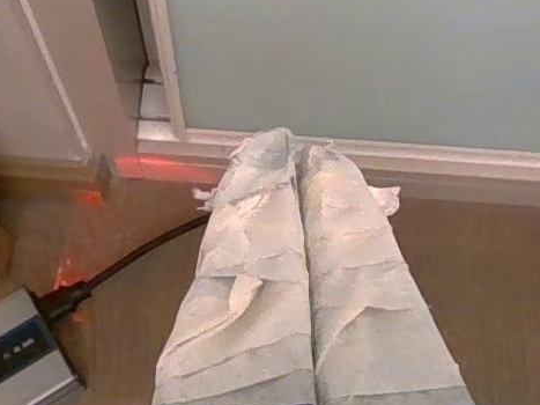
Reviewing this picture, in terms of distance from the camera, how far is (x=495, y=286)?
2.435ft

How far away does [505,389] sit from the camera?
2.311 ft

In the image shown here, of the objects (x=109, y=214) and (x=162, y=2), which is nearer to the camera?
(x=162, y=2)

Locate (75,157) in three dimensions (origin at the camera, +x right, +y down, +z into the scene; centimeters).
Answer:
(-18.3, -4.2, 69.6)

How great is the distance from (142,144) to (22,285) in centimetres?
17.9

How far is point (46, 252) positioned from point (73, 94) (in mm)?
197

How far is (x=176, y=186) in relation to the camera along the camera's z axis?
0.76 meters

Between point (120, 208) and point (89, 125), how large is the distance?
0.391 feet

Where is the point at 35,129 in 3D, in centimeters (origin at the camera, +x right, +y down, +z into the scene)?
(-20.6, -6.4, 64.4)

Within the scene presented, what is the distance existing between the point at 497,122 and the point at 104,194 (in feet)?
1.23

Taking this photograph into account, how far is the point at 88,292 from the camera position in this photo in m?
0.71

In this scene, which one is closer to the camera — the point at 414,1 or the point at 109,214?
the point at 414,1

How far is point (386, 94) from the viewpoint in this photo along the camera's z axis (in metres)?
0.63

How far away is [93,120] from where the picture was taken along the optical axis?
0.65 metres

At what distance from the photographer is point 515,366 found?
0.71m

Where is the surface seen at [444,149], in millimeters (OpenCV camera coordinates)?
(162, -50, 720)

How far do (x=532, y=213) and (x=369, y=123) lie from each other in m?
0.21

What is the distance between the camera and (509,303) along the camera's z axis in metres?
0.74

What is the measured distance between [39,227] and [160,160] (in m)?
0.14

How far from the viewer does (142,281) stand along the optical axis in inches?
28.51
